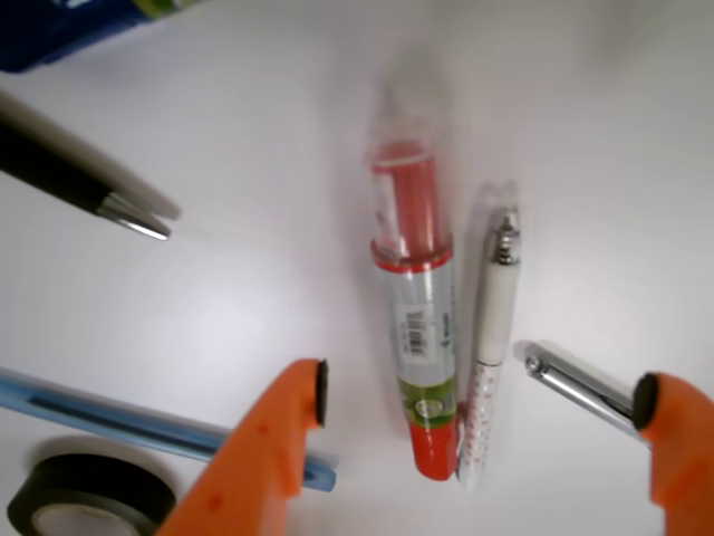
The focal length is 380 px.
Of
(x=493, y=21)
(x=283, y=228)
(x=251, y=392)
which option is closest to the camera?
(x=493, y=21)

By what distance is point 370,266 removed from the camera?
0.12 meters

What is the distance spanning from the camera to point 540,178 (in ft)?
0.35

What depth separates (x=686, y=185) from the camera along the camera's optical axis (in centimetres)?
11.0

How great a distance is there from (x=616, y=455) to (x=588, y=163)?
0.14 meters

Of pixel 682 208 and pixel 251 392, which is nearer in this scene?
pixel 682 208

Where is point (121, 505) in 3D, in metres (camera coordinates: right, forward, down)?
(-0.098, 0.150, 0.091)

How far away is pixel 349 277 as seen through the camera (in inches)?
4.78

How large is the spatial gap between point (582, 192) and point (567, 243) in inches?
0.64

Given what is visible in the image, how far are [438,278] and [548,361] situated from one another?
6.8cm

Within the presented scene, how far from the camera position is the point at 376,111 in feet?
0.32

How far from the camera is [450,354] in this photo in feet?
0.38

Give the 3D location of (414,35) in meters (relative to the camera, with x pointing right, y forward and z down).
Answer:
(0.011, 0.090, -0.057)

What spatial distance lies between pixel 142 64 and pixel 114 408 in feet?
0.41

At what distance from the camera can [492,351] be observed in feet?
0.41

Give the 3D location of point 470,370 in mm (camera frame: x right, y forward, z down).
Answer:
(37, 139, 35)

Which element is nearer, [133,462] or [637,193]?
[637,193]

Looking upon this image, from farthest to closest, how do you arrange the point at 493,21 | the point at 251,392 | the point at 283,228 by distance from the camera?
the point at 251,392
the point at 283,228
the point at 493,21

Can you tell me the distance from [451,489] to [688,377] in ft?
0.37

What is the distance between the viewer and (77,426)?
0.14m

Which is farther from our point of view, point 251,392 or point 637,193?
point 251,392

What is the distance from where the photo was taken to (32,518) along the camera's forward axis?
0.15 m

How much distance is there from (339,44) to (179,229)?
6.7cm
